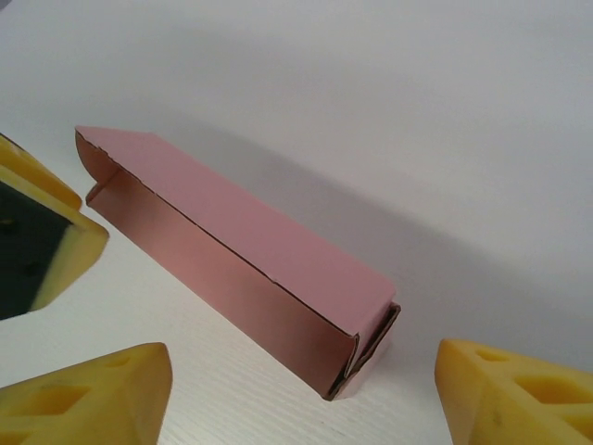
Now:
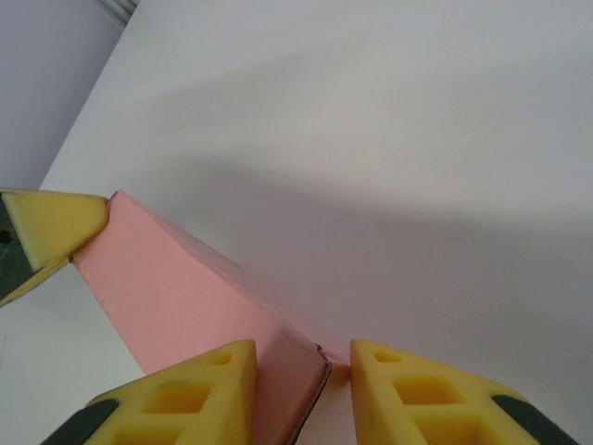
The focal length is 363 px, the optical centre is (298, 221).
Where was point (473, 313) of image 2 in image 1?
[439, 293]
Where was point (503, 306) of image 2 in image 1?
[461, 292]
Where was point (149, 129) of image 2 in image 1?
[151, 31]
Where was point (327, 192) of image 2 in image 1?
[341, 166]
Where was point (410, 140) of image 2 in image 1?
[422, 149]
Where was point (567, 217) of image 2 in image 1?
[517, 245]
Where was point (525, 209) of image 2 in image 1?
[492, 230]
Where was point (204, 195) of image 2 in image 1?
[212, 125]
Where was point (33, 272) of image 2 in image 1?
moved
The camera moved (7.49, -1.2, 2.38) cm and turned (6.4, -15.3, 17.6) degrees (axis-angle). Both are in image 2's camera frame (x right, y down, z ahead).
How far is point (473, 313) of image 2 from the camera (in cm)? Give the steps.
Match in image 1: (439, 293)
Lens distortion: small
Without the rotation = (439, 293) rotated by (-6.4, 15.3, -17.6) degrees = (598, 279)
Disparity in x = 598 − 473 = 125 px
Pixels from centre = 598 − 298 = 300 px
Depth = (focal length × move right − pixels from centre × move ahead) / disparity = (363 × 7.49 − 300 × 2.38) / 125 = (2718.87 − 714) / 125 = 2004.87 / 125 = 16.0 cm
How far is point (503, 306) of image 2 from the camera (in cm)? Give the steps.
Match in image 1: (461, 292)
Lens distortion: small
Without the rotation = (461, 292) rotated by (-6.4, 15.3, -17.6) degrees = (627, 271)
Disparity in x = 627 − 503 = 124 px
Pixels from centre = 627 − 298 = 329 px
Depth = (focal length × move right − pixels from centre × move ahead) / disparity = (363 × 7.49 − 329 × 2.38) / 124 = (2718.87 − 783.02) / 124 = 1935.85 / 124 = 15.6 cm
